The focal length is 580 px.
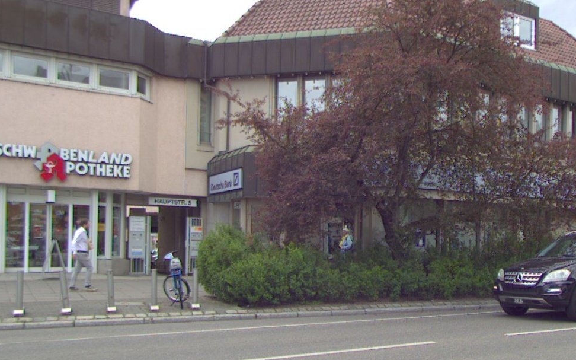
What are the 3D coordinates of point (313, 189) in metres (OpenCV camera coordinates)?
(0.61, 0.23, 13.60)

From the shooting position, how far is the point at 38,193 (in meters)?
19.3

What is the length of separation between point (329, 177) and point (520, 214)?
6017 millimetres

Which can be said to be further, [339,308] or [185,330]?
[339,308]

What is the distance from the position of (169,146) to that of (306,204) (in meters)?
9.65

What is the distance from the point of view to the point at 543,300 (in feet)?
40.5

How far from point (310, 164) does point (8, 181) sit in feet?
35.6

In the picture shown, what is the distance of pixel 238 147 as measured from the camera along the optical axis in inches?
747

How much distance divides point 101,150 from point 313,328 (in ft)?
41.3

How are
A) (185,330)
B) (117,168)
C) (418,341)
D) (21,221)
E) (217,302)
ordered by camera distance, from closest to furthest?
(418,341)
(185,330)
(217,302)
(117,168)
(21,221)

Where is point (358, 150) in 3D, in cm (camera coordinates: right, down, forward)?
(155, -60, 1277)

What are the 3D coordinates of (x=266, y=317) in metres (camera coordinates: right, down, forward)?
(-0.41, 2.49, 10.85)

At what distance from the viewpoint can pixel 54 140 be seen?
62.4 feet

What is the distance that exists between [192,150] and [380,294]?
412 inches

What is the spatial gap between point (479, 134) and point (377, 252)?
4579 millimetres

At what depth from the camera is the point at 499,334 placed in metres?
8.33

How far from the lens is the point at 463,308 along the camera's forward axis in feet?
39.4

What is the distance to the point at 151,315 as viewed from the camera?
11.1 metres

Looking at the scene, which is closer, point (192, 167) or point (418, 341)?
point (418, 341)

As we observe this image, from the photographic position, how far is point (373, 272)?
13.4 meters

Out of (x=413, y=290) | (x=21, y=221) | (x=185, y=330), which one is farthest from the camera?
(x=21, y=221)

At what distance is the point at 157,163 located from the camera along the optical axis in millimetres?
21293

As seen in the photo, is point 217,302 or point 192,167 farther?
point 192,167
